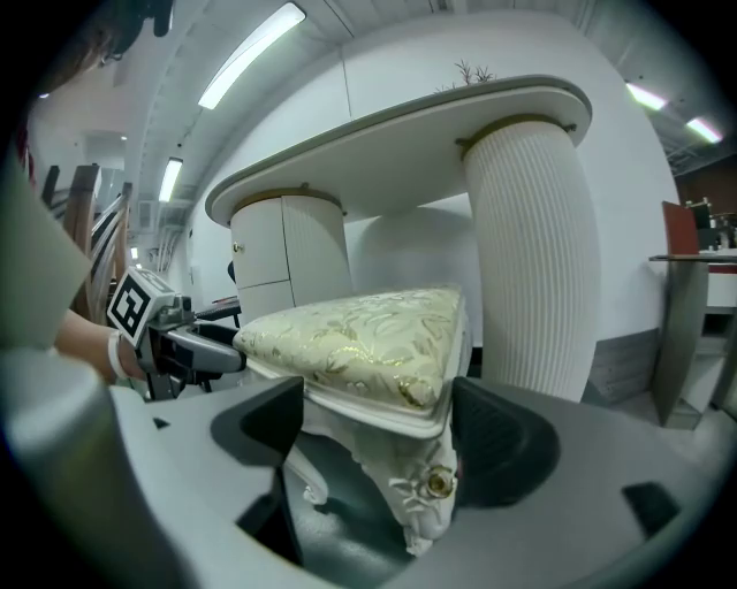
the spot at (283, 190) behind the spot at (533, 249) (depth) - 159 mm
the spot at (531, 341) vs the spot at (222, 361) nearer camera - the spot at (222, 361)
the spot at (531, 341) to the spot at (283, 190) straight line - 666 mm
range to the spot at (299, 262) - 432 mm
depth to the spot at (244, 207) - 384 mm
